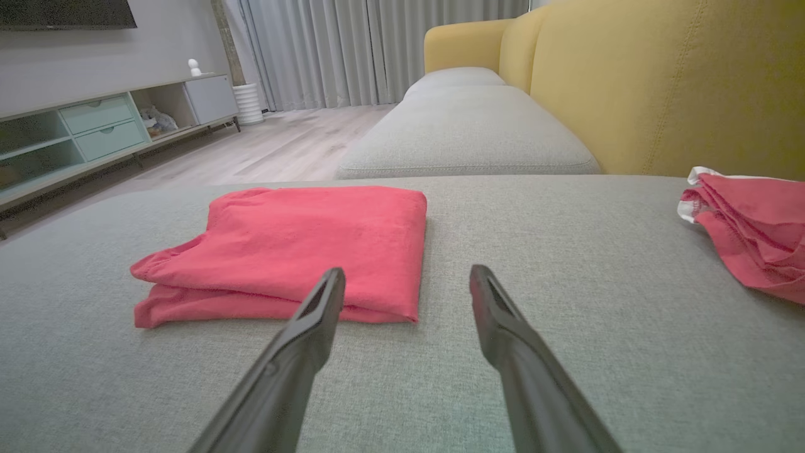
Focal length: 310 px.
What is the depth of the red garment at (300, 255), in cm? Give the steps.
Actual size ≈ 21.7 cm
Edges: (142, 259), (423, 253)
Size in the image = √((423 - 142)² + (259 - 253)²) = 281 px
Distance from the camera = focal length × actual size / size in the image = 310 × 21.7 / 281 = 23.9 cm
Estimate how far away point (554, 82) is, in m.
0.992
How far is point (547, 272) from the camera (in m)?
0.237
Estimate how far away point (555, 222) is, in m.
0.297
